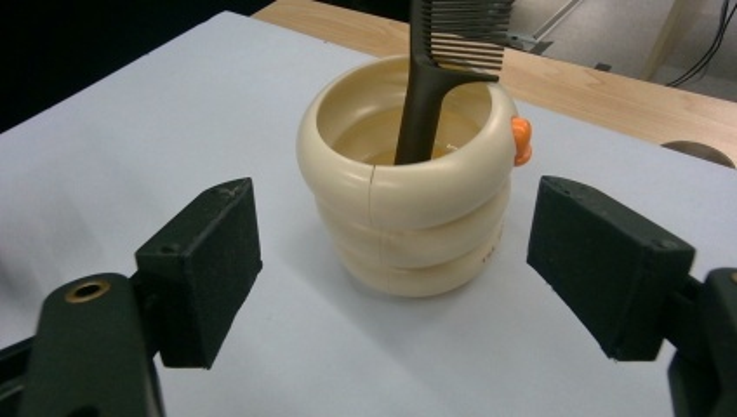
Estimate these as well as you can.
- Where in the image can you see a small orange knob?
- (520,139)
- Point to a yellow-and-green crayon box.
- no yellow-and-green crayon box visible
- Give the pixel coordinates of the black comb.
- (440,70)
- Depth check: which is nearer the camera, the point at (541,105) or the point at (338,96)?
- the point at (338,96)
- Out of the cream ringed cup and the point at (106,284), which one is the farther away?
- the cream ringed cup
